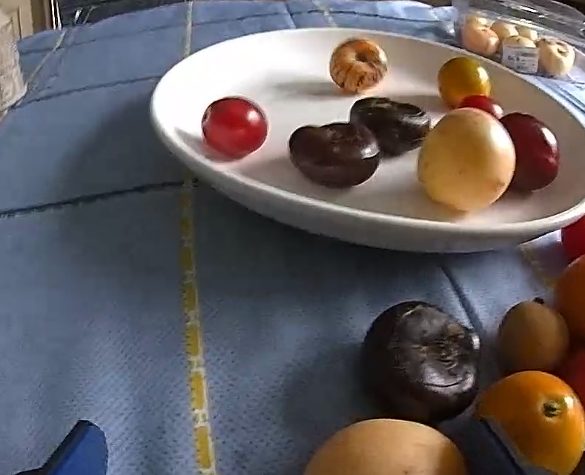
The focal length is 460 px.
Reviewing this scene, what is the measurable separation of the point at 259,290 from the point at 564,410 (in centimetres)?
11.8

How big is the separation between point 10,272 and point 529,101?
0.329m

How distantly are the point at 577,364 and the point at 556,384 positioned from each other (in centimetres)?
2.8

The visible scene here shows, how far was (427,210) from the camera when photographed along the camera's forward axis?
0.205 meters

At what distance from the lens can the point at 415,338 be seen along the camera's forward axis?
0.444 ft

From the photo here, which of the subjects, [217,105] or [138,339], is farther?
[217,105]

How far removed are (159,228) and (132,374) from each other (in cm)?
7.7

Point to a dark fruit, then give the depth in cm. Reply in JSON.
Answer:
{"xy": [422, 359], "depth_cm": 13.0}

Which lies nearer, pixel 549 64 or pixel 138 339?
pixel 138 339

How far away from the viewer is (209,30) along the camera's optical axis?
0.445 meters

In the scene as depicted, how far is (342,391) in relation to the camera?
0.475 ft

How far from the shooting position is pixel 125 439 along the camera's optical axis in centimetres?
12.8

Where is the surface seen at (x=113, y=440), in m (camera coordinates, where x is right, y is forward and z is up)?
(-0.058, 0.128, -0.064)

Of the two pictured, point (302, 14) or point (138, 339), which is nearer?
point (138, 339)

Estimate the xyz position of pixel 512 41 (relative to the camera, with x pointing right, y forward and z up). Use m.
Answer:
(0.229, 0.411, 0.214)

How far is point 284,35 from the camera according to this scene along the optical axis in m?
0.326

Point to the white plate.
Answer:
(210, 163)

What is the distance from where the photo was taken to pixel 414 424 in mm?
109

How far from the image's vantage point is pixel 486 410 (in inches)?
4.43
